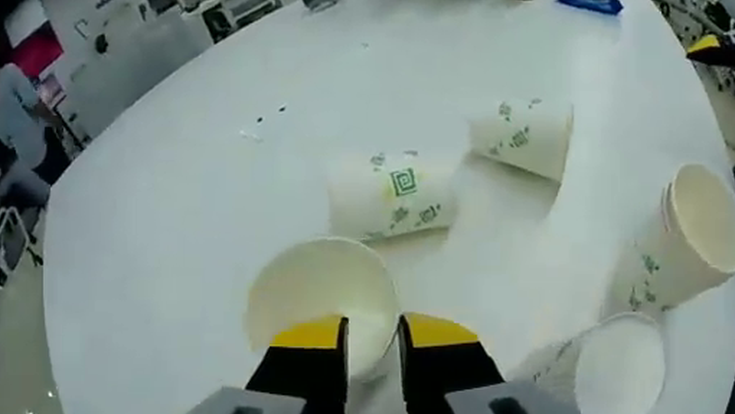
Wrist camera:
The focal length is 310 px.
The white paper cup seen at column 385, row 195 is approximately 2.2 inches in width.
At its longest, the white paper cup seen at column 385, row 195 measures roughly 3.3 inches.
